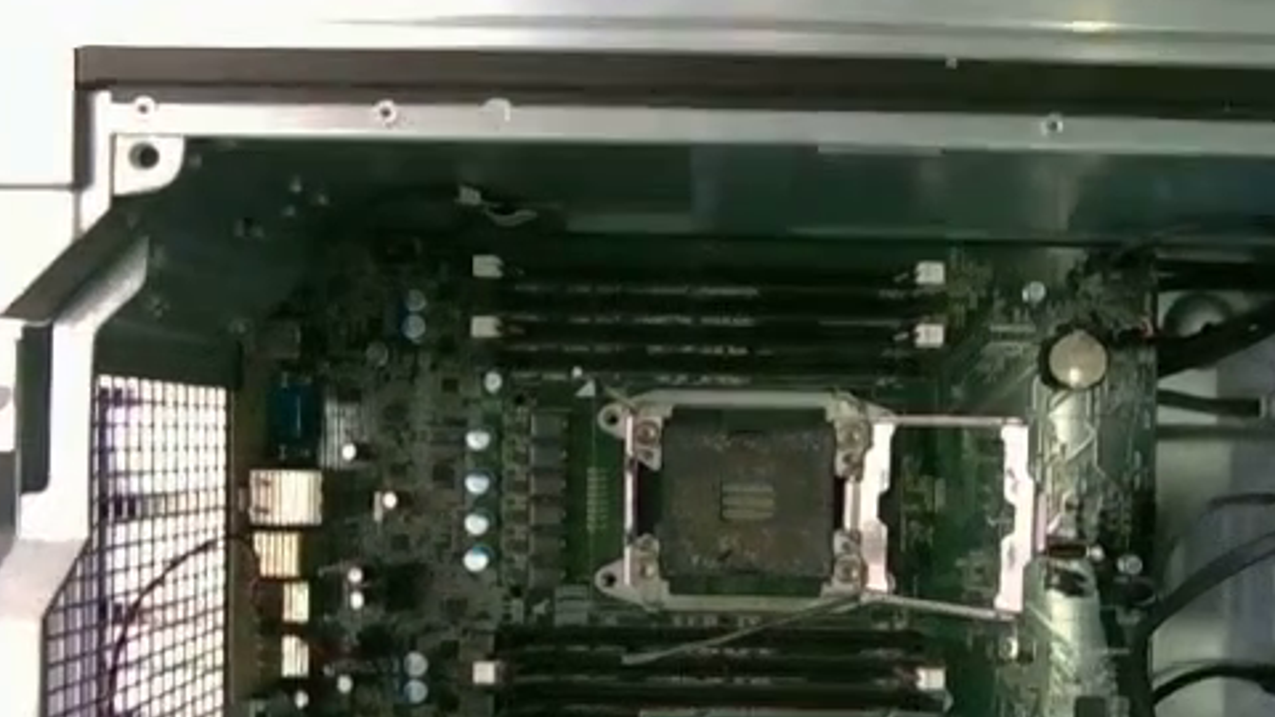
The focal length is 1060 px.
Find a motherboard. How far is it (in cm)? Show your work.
Pixel: (641, 481)
Edge pixels: (298, 582), (1140, 558)
Size in the image = sqrt((1140 - 298)**2 + (582 - 558)**2) = 842 px
Actual size ~ 28.9 cm
Depth = focal length * actual size / size in the image = 1060 * 28.9 / 842 = 36.4 cm
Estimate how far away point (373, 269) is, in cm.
36.5
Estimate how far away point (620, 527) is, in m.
0.37
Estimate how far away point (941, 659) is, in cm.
36.0
